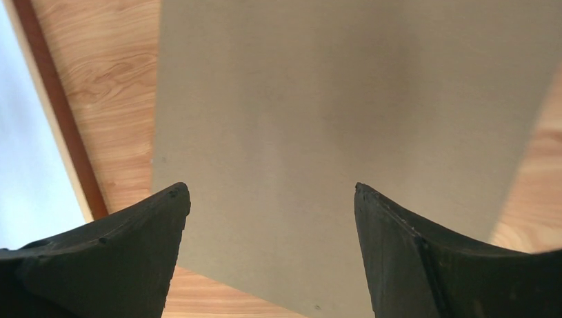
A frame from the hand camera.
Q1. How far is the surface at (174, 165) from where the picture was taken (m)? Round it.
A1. ~0.30 metres

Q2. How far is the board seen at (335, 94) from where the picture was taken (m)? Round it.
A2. ~0.23 metres

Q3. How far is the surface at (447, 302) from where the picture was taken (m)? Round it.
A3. ~0.06 metres

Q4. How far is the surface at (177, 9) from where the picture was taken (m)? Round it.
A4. ~0.26 metres

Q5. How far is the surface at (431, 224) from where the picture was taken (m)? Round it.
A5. ~0.09 metres

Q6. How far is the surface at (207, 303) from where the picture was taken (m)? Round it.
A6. ~0.32 metres

